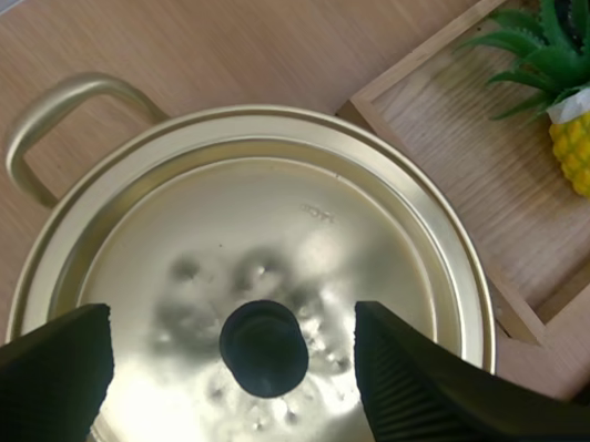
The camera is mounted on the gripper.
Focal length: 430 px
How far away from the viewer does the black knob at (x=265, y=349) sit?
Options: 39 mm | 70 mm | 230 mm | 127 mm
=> 127 mm
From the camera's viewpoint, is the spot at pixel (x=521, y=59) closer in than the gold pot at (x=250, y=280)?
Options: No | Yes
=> No
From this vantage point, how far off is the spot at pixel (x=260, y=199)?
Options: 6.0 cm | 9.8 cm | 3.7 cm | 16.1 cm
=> 16.1 cm
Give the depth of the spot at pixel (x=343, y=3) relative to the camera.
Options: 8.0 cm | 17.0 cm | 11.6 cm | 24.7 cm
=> 24.7 cm
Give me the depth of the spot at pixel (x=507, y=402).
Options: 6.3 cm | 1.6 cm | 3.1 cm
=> 6.3 cm
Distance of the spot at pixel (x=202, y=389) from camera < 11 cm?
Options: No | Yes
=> No
